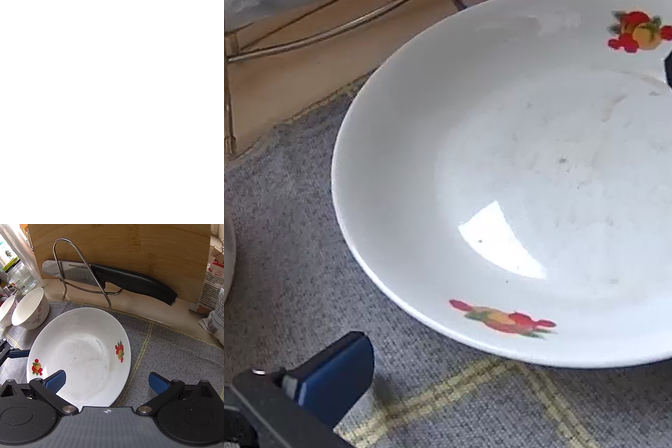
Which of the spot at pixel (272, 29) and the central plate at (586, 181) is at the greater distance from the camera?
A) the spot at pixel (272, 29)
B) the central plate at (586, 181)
A
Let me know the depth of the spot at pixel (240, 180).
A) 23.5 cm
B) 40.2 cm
A
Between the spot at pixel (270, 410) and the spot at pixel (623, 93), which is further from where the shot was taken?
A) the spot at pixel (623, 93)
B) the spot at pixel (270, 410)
A
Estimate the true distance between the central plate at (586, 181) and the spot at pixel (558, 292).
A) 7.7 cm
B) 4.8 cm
B
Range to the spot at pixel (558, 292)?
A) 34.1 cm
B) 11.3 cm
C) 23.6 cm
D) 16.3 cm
D
